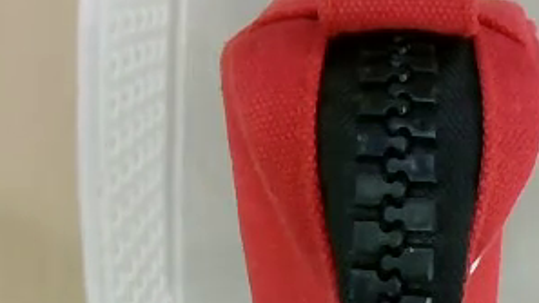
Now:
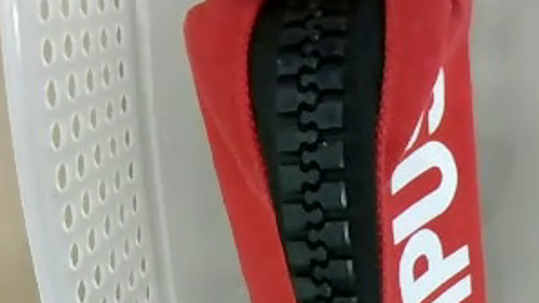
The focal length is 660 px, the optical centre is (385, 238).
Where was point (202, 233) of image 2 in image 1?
[215, 175]
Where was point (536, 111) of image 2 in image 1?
hidden
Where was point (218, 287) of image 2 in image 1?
[224, 228]
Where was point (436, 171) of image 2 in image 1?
hidden
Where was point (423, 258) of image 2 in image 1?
hidden
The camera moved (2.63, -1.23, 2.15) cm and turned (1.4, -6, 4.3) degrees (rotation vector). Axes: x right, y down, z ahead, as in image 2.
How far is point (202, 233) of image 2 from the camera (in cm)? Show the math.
Same point in image 1: (215, 175)
Lens distortion: too large to triangulate
Estimated depth ≈ 24.1 cm
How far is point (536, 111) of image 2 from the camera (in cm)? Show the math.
Same point in image 1: hidden, so can't triangulate
Estimated depth ≈ 22.8 cm
